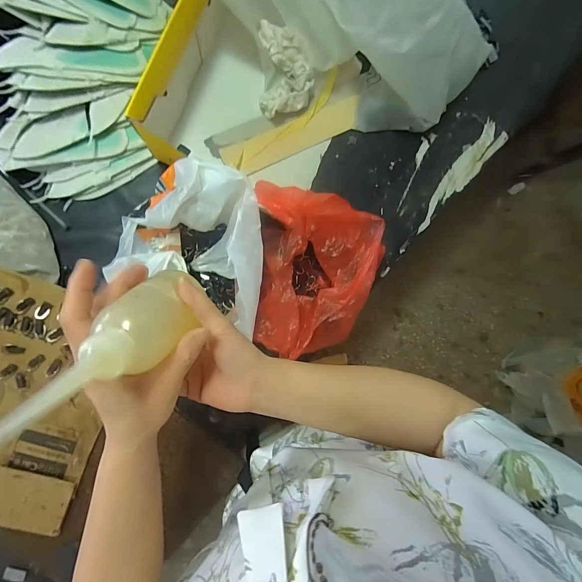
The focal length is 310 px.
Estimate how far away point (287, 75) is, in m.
0.46
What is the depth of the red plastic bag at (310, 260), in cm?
44.6
